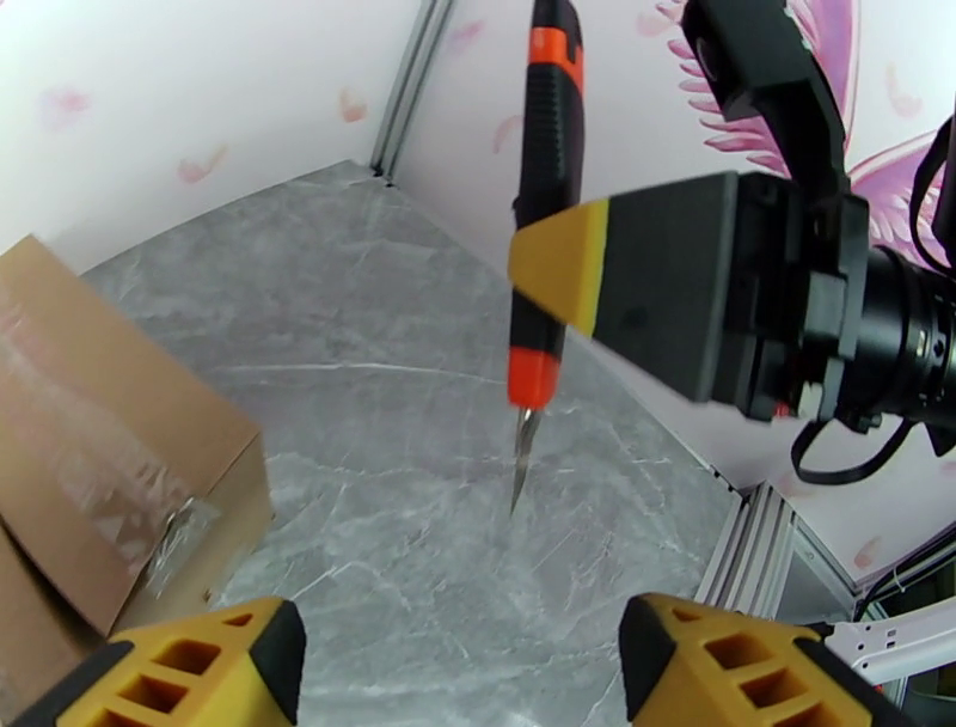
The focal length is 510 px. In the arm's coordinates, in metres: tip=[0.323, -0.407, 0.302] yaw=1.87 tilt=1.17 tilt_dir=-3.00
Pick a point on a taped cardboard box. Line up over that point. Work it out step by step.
Taped cardboard box: at (84, 444)
Where the gripper would land: (333, 675)
Gap right in the image: about -0.149 m
Gap up in the image: about 0.068 m
Image right, in the arm's axes = (cos(yaw), sin(yaw)) = (cos(1.87), sin(1.87)) = (-0.295, 0.956)
Image up, in the arm's axes = (-sin(yaw), cos(yaw)) = (-0.956, -0.295)
Move = gap right * image right + gap up * image up = -0.149 * (-0.295, 0.956) + 0.068 * (-0.956, -0.295) = (-0.021, -0.163) m
Target = tip + move = (0.323, -0.407) + (-0.021, -0.163) = (0.302, -0.570) m
Distance to move = sqrt((-0.021)^2 + (-0.163)^2) = 0.164 m
Lined up already (within 0.02 m)? 0.164 >= 0.02, so no
